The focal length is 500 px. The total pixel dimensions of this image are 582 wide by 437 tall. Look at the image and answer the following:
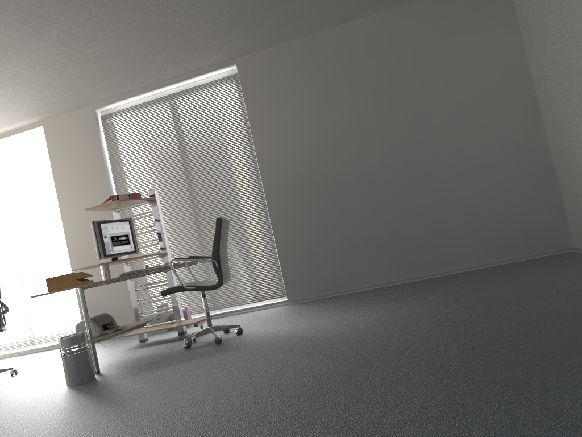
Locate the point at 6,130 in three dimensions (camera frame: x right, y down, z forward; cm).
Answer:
(-381, -118, 675)

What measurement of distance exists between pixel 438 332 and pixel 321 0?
3.56 metres

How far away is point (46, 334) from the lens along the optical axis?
694 centimetres

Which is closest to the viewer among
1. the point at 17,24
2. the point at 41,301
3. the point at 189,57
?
the point at 17,24

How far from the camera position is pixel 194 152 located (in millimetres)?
6253

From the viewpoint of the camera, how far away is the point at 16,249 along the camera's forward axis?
7.05 meters

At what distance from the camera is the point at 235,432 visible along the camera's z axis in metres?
2.05

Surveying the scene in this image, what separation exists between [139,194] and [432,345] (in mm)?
3556

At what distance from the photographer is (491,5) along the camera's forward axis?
533cm

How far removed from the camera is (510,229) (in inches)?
209

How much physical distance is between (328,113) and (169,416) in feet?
13.4

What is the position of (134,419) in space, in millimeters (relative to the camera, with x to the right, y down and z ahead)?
(-789, 1017, 2551)

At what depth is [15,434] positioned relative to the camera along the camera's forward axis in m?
2.77

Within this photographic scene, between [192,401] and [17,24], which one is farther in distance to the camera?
[17,24]

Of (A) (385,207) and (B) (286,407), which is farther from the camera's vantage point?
(A) (385,207)

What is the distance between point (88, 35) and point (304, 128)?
95.6 inches

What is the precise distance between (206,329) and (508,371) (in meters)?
2.97

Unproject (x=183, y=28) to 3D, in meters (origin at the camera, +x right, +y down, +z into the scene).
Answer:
(-1.06, -1.88, 4.97)

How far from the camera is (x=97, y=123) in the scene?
652cm

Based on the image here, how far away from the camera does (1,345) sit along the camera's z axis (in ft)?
23.3

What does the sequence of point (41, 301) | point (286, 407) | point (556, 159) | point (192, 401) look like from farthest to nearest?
point (41, 301) → point (556, 159) → point (192, 401) → point (286, 407)

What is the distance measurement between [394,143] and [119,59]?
10.1 ft

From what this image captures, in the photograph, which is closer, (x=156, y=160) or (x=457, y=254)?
(x=457, y=254)
